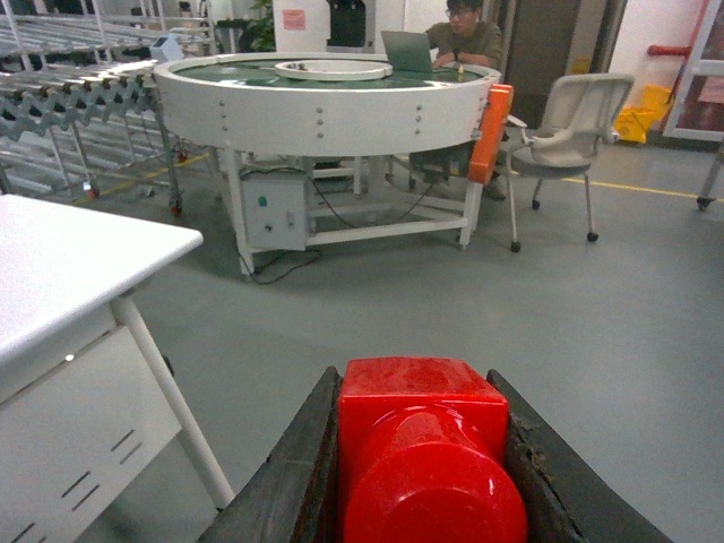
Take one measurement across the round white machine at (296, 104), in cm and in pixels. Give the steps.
True size ≈ 135.6 cm
Edge pixels: (163, 104), (484, 104)
Size in the image = 484 − 163 = 321 px
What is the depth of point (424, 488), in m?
0.064
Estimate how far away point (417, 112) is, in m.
1.730
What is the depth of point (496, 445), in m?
0.082
